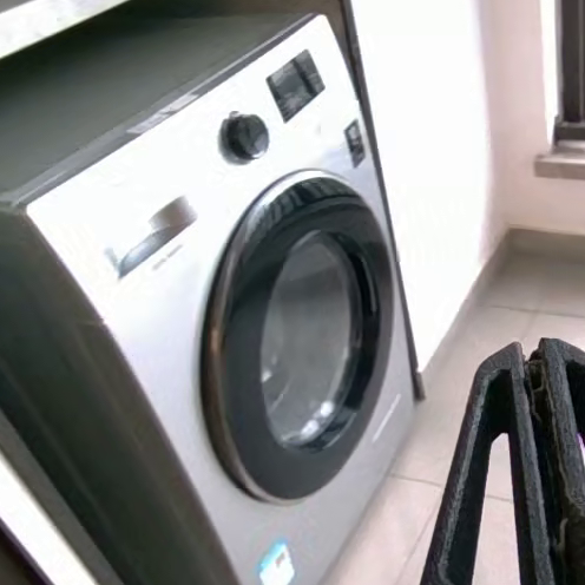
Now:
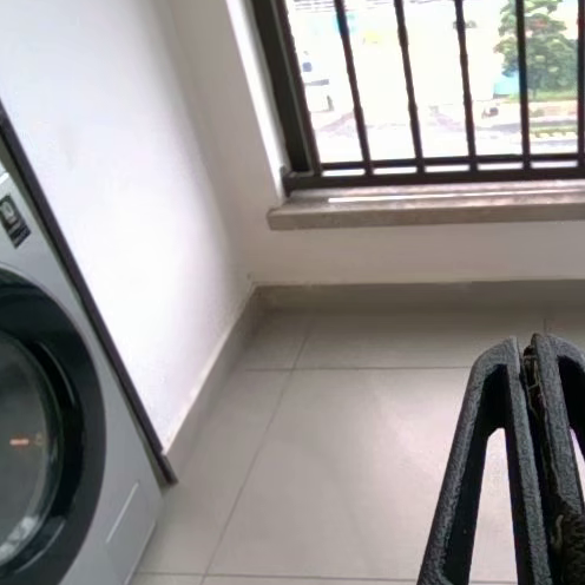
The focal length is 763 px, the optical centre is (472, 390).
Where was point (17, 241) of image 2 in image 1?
[356, 161]
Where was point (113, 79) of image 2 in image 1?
[436, 19]
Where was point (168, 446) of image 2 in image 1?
[423, 364]
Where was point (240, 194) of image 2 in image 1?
[512, 138]
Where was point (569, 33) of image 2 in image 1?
out of view
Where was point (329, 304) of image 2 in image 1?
[575, 254]
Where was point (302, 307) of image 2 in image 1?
[549, 253]
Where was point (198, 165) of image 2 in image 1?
[484, 106]
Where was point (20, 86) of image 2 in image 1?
[372, 21]
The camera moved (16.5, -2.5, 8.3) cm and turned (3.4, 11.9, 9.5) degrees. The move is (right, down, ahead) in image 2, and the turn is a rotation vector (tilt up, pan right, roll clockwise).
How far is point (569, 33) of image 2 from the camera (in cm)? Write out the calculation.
Match in image 1: out of view, so can't triangulate
Depth ≈ 158.9 cm
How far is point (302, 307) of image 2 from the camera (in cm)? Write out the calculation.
Match in image 1: (549, 253)
Lens distortion: small
With the camera's turn undone = (549, 253) rotated by (-3.4, -11.9, -9.5) degrees = (371, 301)
Shift in x = 371 − 302 = 69 px
Pixels from centre = 371 − 472 = -101 px
Depth = (focal length × move right − pixels from centre × move ahead) ÷ shift = (763 × 16.5 − (-101) × 8.3) ÷ 69 = (12589.5 − (-838.3)) ÷ 69 = 13427.8 ÷ 69 = 194.6 cm
